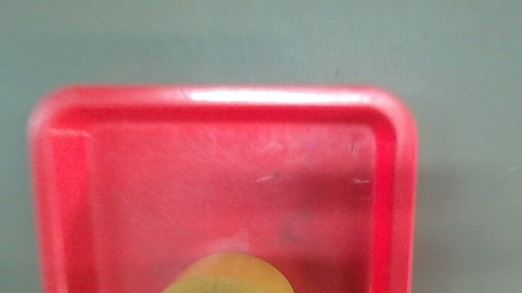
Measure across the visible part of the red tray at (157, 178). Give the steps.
Real size ~ 26.4 cm
Edges: (41, 254), (411, 254)
Size in the image = 411 - 41 = 370 px
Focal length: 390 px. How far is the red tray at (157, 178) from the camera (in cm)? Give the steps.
Distance = focal length * real size / size in the image = 390 * 26.4 / 370 = 27.8 cm
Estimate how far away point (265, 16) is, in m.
0.275
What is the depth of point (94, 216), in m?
0.298
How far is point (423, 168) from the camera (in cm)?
28.8
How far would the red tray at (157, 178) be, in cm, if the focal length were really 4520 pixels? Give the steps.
Distance = focal length * real size / size in the image = 4520 * 26.4 / 370 = 322.5 cm
